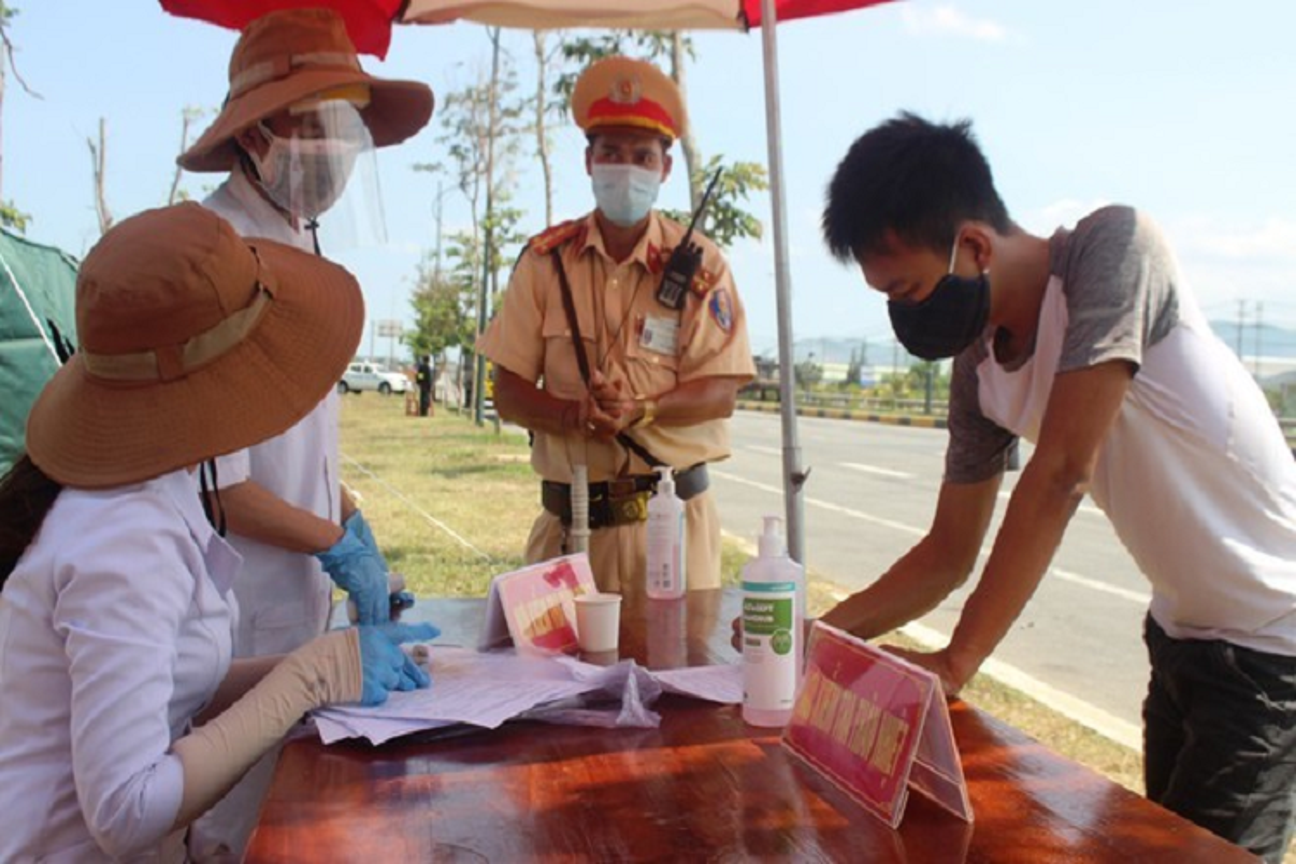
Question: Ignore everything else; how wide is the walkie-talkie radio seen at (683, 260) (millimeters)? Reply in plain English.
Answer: The real width of the walkie-talkie radio seen at (683, 260) is roughly 55 mm.

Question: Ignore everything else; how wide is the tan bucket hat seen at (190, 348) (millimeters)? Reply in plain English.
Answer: The real width of the tan bucket hat seen at (190, 348) is roughly 387 mm.

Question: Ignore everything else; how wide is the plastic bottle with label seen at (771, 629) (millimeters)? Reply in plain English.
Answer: The real width of the plastic bottle with label seen at (771, 629) is roughly 69 mm.

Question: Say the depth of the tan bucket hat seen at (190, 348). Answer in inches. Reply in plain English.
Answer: The tan bucket hat seen at (190, 348) sits 74.7 in from the camera.

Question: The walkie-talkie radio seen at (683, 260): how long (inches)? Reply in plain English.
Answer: Measured along its longest side, the walkie-talkie radio seen at (683, 260) is about 10.1 in.

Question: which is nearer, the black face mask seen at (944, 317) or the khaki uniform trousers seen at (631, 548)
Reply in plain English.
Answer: In the depth comparison of the black face mask seen at (944, 317) and the khaki uniform trousers seen at (631, 548), the closer one is the black face mask.

